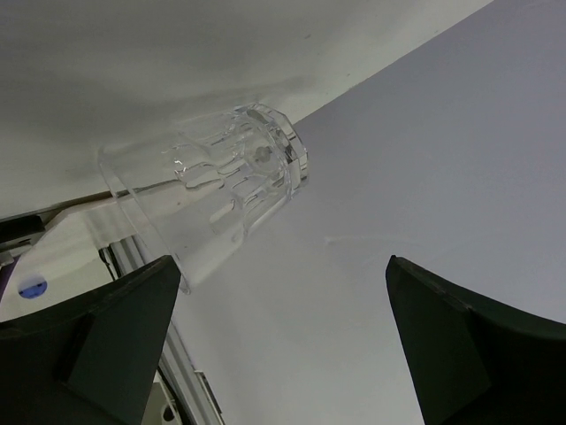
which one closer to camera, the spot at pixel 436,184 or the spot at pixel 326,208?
The spot at pixel 436,184.

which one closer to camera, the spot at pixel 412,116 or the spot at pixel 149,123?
The spot at pixel 149,123.

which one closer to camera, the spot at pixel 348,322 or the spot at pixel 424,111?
The spot at pixel 424,111.

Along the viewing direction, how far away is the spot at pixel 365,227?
0.307 m.

